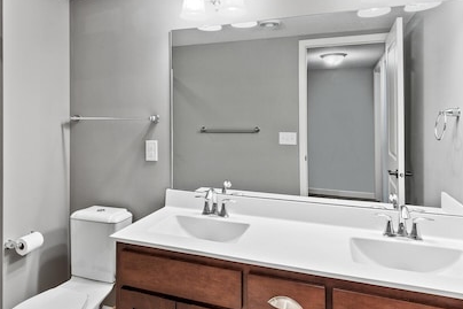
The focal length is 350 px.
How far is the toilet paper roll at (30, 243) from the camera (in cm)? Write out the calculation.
Opposite edges: (15, 250), (43, 235)
Real size: about 19.0 cm
Size in the image = sqrt((43 - 15)^2 + (250 - 235)^2) = 32 px
Depth = focal length * real size / size in the image = 350 * 19.0 / 32 = 207.8 cm
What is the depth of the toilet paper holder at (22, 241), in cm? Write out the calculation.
Opposite edges: (3, 248), (40, 237)
Real size: about 23.0 cm
Size in the image = sqrt((40 - 3)^2 + (248 - 237)^2) = 39 px
Depth = focal length * real size / size in the image = 350 * 23.0 / 39 = 206.4 cm
